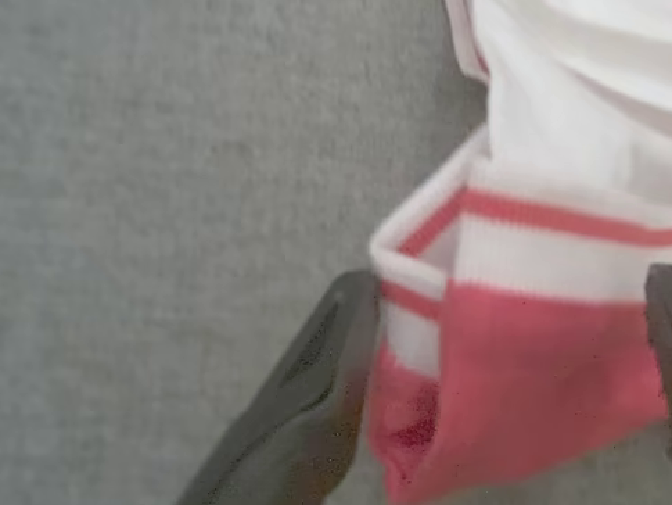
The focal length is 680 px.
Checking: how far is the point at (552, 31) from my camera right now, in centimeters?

12.9 centimeters

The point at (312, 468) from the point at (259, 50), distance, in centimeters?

9.5 centimeters

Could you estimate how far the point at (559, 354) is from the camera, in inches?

4.0 inches

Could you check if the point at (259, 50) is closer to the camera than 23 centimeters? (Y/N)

Y

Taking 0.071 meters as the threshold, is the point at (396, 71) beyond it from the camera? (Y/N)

Y

